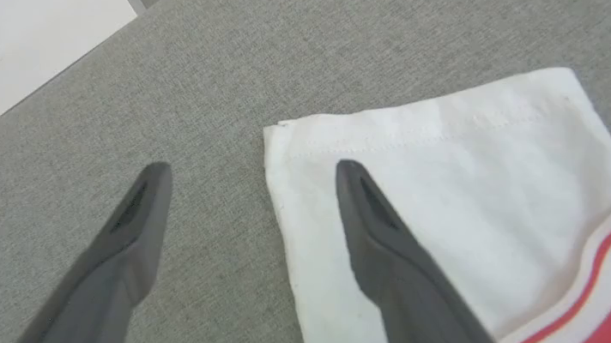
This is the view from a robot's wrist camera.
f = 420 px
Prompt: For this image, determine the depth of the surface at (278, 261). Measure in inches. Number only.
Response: 6.9

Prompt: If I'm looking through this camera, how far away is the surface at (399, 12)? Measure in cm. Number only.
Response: 19.2

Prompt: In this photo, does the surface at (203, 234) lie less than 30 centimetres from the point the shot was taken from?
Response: yes

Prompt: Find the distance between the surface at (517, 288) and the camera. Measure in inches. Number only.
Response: 6.6

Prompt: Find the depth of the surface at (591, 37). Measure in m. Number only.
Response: 0.182

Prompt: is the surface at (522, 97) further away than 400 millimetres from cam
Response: no

